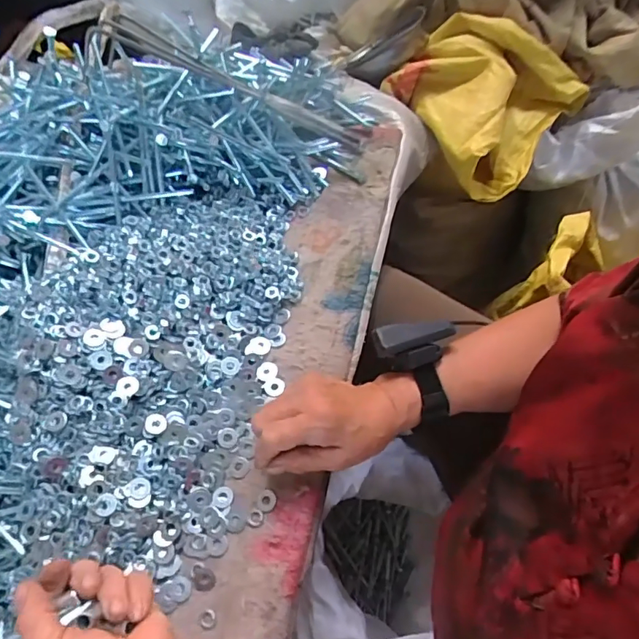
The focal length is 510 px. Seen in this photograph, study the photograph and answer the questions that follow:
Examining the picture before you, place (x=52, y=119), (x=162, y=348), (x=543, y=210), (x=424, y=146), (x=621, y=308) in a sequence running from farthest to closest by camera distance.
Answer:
(x=543, y=210)
(x=424, y=146)
(x=52, y=119)
(x=162, y=348)
(x=621, y=308)

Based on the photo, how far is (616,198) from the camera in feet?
2.473

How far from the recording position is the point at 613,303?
33.2 centimetres

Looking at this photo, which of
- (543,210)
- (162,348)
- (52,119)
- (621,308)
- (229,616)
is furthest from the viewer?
(543,210)

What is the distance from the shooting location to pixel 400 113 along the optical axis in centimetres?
64.9

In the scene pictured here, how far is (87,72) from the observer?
53.8 centimetres

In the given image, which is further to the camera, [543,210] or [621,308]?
[543,210]

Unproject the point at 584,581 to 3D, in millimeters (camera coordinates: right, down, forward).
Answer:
(133, 132, 257)

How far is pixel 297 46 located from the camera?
0.641 m

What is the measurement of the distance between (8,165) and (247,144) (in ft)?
0.932

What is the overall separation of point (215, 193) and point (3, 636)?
47.1 cm

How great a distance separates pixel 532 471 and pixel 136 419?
344 mm

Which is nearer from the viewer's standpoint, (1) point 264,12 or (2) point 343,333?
(2) point 343,333

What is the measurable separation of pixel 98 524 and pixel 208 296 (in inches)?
9.02

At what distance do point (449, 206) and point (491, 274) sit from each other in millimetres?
213

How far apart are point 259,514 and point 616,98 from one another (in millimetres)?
749

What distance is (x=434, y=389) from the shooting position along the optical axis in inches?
17.85

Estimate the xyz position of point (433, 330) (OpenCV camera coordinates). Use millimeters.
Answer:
(104, 10, 465)

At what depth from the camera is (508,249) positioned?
3.053 feet

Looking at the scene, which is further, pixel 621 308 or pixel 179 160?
pixel 179 160

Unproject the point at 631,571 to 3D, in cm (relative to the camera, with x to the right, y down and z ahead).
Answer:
(13.6, 11.0, 22.3)

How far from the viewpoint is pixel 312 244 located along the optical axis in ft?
1.870

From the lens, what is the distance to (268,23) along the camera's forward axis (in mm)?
921
